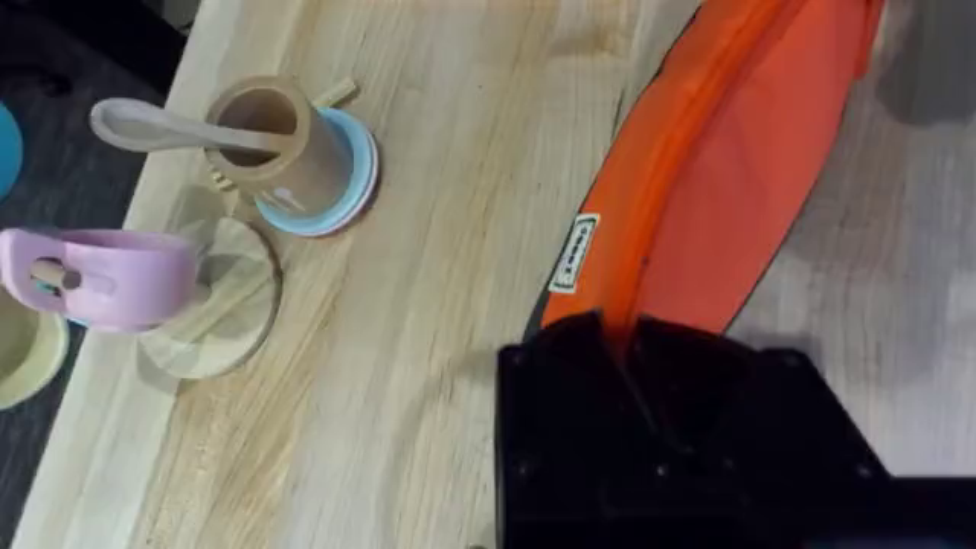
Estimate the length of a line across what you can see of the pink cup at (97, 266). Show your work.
Actual size ≈ 4.5 cm
Edges: (97, 328), (98, 230)
Size in the image = √((98 − 97)² + (328 − 230)²) = 98 px
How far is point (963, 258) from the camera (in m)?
0.245
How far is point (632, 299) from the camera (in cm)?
15.4
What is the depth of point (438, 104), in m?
0.334
